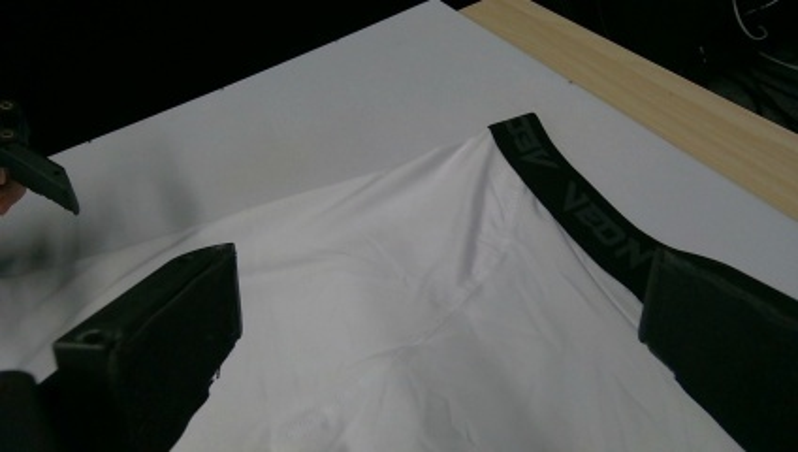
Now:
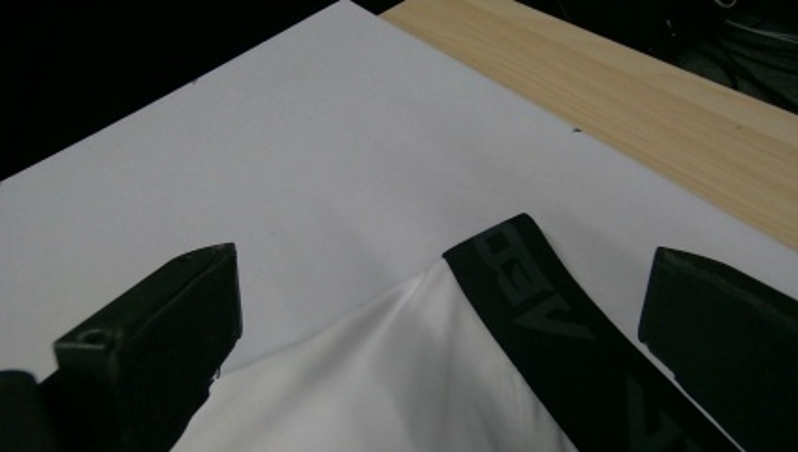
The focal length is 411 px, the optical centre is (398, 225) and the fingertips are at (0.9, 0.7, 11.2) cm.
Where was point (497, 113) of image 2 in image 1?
[525, 70]
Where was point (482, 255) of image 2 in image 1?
[508, 127]
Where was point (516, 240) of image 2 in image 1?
[527, 124]
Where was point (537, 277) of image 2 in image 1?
[535, 141]
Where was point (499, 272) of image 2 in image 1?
[515, 136]
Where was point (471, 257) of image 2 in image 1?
[502, 129]
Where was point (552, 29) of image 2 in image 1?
[570, 30]
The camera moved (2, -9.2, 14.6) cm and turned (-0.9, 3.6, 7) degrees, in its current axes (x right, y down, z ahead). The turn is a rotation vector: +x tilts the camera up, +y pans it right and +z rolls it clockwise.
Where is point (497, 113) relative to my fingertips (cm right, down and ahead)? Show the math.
In image 1: (525, 70)
Lens distortion: small
Corrected for the turn = (525, 70) rotated by (0.9, -3.6, -7) degrees = (478, 52)
Disparity in y = 52 - 113 = -61 px
Pixels from centre = 52 - 225 = -173 px
Depth = (focal length * move down - pixels from centre * move ahead) / disparity = (411 * (-9.2) - (-173) * 14.6) / (-61) = (-3781.2 - (-2525.8)) / (-61) = -1255.4 / (-61) = 20.6 cm
Right of the camera = (x - centre x) * depth / focal length = (497 - 398) * 20.6 / 411 = 5.0 cm
Down from the camera = (y - centre y) * depth / focal length = (113 - 225) * 20.6 / 411 = -5.6 cm
Offset = (right, down, depth) - fingertips = (5.0, -5.6, 20.6) - (0.9, 0.7, 11.2) = (4.1, -6.3, 9.4) cm
Between the fingers? no
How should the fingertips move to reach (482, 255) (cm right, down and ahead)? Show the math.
In image 1: (508, 127)
Lens distortion: small
Corrected for the turn = (508, 127) rotated by (0.9, -3.6, -7) degrees = (468, 111)
Disparity in y = 111 - 255 = -144 px
Pixels from centre = 111 - 225 = -114 px
Depth = (focal length * move down - pixels from centre * move ahead) / disparity = (411 * (-9.2) - (-114) * 14.6) / (-144) = (-3781.2 - (-1664.4)) / (-144) = -2116.8 / (-144) = 14.7 cm
Right of the camera = (x - centre x) * depth / focal length = (482 - 398) * 14.7 / 411 = 3.0 cm
Down from the camera = (y - centre y) * depth / focal length = (255 - 225) * 14.7 / 411 = 1.1 cm
Offset = (right, down, depth) - fingertips = (3.0, 1.1, 14.7) - (0.9, 0.7, 11.2) = (2.1, 0.4, 3.5) cm
Between the fingers? no
